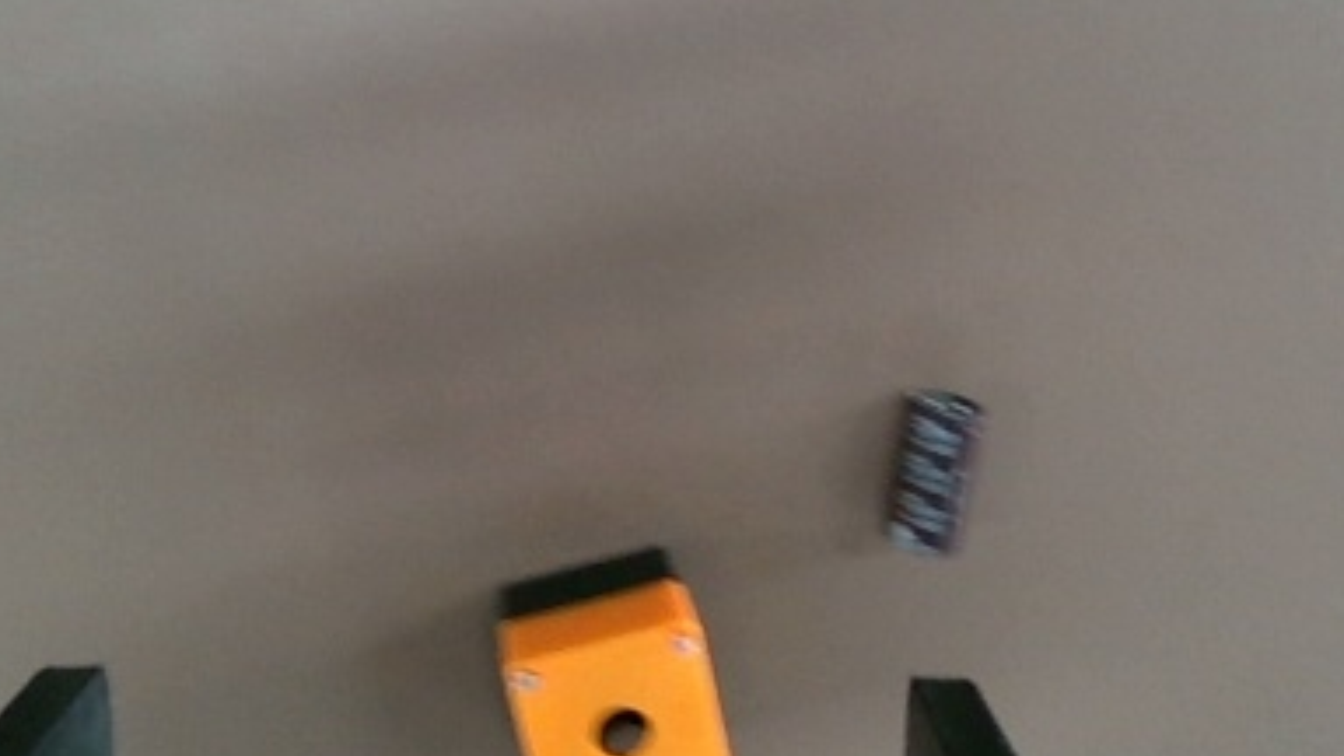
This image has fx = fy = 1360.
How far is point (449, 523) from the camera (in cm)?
54.4
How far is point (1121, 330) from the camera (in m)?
0.565
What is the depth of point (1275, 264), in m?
0.567
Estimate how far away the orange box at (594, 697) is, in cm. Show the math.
Actual size ≈ 7.7 cm
Edge pixels: (511, 718), (712, 669)
Size in the image = √((712 − 511)² + (718 − 669)²) = 207 px
Distance = focal length × actual size / size in the image = 1360 × 7.7 / 207 = 50.6 cm
